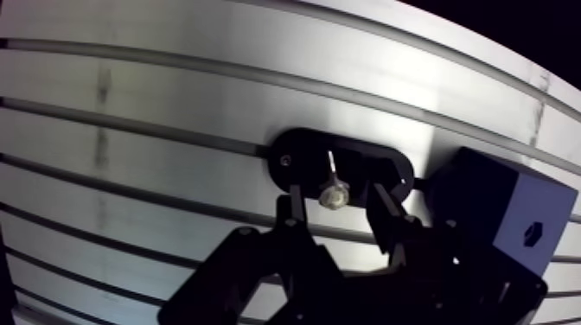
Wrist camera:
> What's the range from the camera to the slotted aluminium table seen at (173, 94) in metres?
0.212
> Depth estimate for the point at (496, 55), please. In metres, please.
0.205
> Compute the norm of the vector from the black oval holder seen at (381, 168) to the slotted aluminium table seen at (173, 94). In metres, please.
0.149
